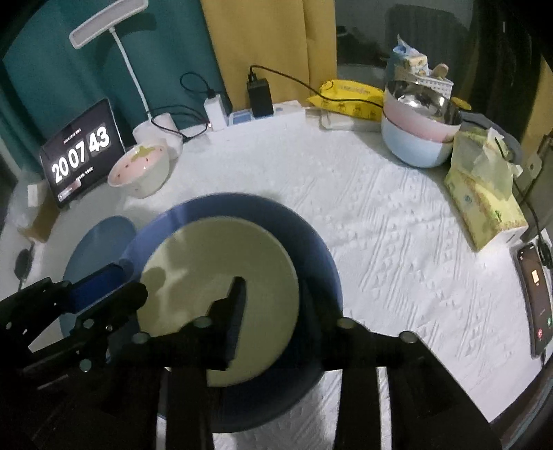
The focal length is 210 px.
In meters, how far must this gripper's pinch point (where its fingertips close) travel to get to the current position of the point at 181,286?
0.075

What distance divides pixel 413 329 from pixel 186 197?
1.070 feet

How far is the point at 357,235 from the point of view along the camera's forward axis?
0.217 metres

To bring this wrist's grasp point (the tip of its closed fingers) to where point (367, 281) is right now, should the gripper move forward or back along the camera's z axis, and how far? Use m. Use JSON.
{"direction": "forward", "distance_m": 0.057}

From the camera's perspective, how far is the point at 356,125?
1.058 feet

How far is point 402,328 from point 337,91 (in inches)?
14.37

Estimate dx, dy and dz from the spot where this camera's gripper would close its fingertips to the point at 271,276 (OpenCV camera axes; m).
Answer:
(-0.003, -0.005, 0.003)

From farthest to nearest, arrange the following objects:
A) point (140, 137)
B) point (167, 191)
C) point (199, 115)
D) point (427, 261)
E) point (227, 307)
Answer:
1. point (199, 115)
2. point (140, 137)
3. point (167, 191)
4. point (427, 261)
5. point (227, 307)

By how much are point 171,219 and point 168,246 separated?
0.026 m

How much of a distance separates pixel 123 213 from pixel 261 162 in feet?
0.818

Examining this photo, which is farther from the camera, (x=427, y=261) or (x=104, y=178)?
(x=104, y=178)

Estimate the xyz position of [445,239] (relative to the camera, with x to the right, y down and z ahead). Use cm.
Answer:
(20.2, 1.5, 19.0)

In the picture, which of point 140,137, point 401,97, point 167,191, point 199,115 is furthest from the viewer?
point 199,115

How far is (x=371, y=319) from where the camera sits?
0.165 metres

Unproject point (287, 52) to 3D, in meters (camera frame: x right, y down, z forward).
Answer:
(0.024, -0.313, 0.291)

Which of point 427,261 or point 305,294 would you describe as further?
point 427,261

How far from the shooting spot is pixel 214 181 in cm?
30.4

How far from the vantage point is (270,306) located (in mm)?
125

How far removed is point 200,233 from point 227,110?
34.8cm

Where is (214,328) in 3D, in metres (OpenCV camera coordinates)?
(-0.023, 0.040, 0.075)

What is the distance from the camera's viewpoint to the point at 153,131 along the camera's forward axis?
0.340 m

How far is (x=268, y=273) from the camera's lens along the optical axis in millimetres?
134

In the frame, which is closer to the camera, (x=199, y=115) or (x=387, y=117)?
(x=387, y=117)

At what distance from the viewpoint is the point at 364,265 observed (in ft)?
0.644

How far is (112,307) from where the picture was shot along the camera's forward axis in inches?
3.46

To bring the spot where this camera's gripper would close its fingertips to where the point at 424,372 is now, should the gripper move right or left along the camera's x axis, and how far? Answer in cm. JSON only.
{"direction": "right", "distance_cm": 5.1}

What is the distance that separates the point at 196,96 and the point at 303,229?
40.4cm
